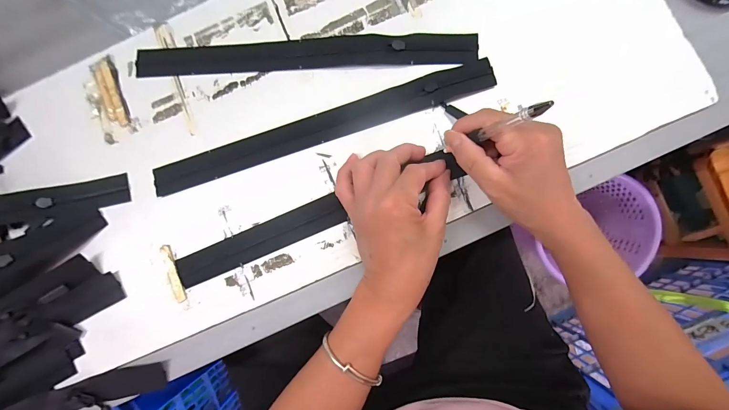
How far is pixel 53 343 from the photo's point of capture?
1.043ft

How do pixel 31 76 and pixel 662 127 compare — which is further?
pixel 31 76

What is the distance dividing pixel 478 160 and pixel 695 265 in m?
1.071

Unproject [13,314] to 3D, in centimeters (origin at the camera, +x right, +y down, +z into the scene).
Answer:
(-32.7, 10.2, 29.6)

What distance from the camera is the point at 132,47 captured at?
13.40 inches

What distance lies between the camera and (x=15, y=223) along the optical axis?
1.070 ft

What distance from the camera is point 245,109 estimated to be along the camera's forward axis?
327 millimetres

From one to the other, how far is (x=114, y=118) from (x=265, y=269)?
0.225 meters

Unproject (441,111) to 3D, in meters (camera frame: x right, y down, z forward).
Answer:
(0.075, -0.092, 0.313)

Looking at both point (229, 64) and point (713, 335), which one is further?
point (713, 335)

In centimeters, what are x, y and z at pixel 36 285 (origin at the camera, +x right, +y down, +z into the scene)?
(-31.4, 7.7, 30.4)

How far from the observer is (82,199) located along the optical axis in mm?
323

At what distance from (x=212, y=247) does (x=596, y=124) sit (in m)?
0.392

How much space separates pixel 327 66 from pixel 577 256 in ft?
0.947

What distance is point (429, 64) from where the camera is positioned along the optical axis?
12.45 inches

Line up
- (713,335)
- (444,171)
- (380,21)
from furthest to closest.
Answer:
(713,335)
(380,21)
(444,171)

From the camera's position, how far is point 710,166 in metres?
0.590

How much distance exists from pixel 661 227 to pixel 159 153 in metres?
0.953

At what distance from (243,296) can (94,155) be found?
0.711 feet

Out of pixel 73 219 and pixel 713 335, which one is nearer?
pixel 73 219

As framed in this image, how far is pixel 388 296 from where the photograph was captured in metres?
0.262

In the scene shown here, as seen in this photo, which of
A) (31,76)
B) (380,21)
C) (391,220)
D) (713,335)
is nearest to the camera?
(391,220)

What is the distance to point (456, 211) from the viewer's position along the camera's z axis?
30.6 cm
